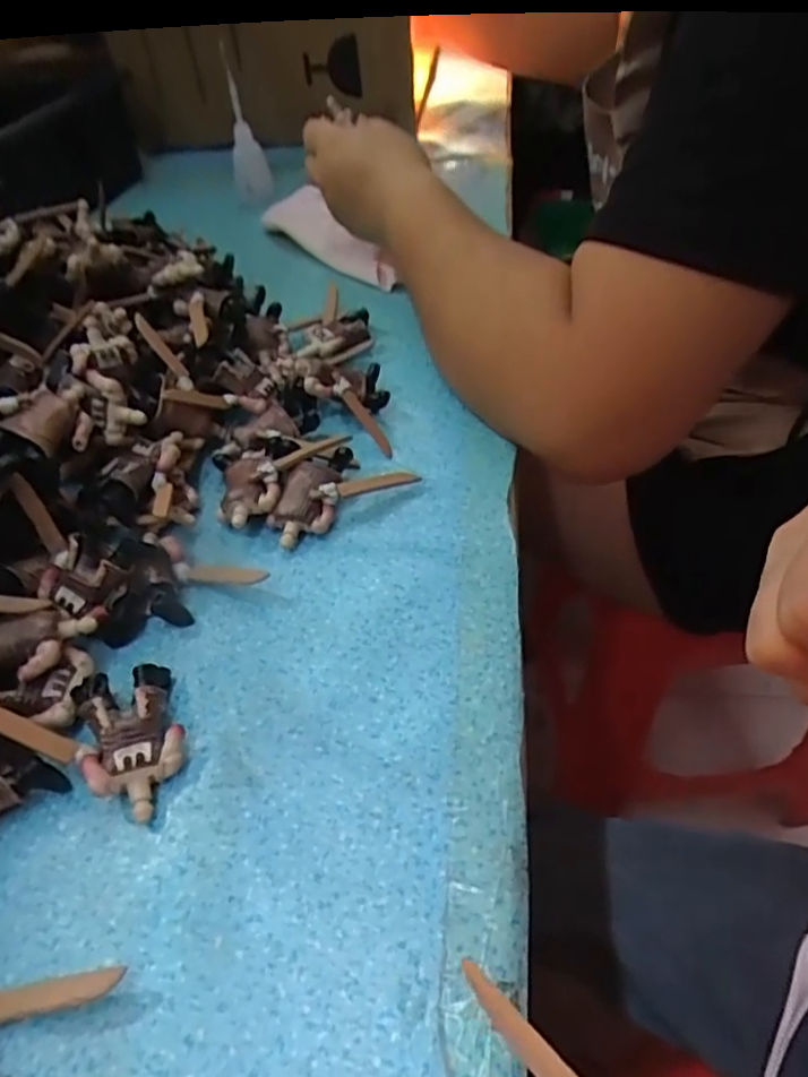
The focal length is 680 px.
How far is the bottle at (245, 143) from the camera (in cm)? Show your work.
Edge pixels: (219, 40), (265, 202)
Physical size ≈ 14.6 cm
Size in the image = sqrt((265 - 219)^2 + (202 - 40)^2) = 168 px
Distance from the camera = focal length * physical size / size in the image = 680 * 14.6 / 168 = 59.1 cm
